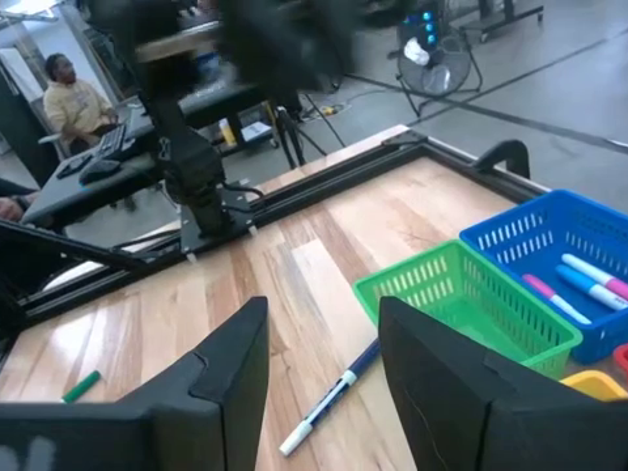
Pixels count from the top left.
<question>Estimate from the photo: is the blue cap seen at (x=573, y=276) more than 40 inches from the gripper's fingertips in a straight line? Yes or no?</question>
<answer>No</answer>
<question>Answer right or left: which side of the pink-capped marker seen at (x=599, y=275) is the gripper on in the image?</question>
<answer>Left</answer>
